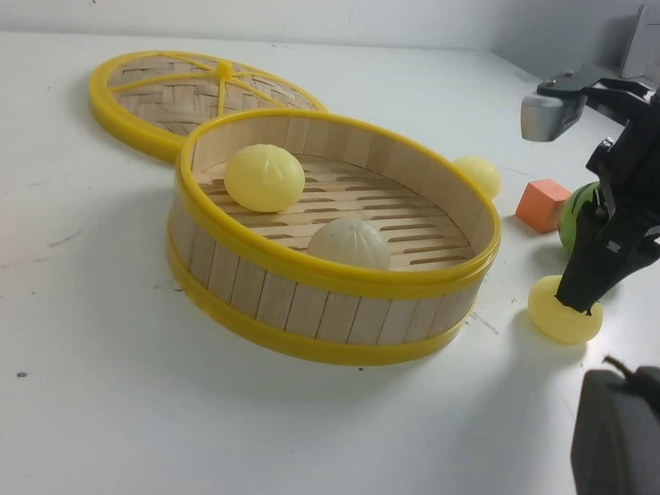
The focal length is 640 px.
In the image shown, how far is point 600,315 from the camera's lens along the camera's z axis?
0.450m

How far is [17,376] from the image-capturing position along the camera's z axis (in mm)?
328

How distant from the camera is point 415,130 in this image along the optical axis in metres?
0.726

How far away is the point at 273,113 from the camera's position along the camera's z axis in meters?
0.504

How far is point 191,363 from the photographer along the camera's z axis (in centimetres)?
36.0

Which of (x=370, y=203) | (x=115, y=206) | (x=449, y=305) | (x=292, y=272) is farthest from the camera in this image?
(x=370, y=203)

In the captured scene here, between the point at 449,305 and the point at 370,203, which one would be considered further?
the point at 370,203

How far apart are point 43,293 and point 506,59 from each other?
39.10 inches

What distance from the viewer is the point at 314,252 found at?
393mm

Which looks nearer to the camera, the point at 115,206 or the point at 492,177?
the point at 115,206

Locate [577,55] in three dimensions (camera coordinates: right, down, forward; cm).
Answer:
(50.2, -39.0, 129.0)

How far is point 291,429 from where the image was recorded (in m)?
0.338

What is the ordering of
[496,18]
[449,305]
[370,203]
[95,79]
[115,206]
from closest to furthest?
[449,305] → [115,206] → [370,203] → [95,79] → [496,18]

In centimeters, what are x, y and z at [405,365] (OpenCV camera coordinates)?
(4.7, 7.3, 39.9)

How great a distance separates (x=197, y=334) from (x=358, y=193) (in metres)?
0.189

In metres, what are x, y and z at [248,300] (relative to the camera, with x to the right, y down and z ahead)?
(-0.047, 0.030, 0.375)

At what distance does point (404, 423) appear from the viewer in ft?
1.178

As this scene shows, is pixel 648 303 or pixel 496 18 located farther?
pixel 496 18

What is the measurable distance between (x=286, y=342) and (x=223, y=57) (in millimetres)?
486

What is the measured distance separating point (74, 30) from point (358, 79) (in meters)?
0.329

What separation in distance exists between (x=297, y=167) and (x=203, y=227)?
10.0 centimetres

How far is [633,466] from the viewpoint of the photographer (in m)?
0.084

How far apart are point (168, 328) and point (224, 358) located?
0.125 feet
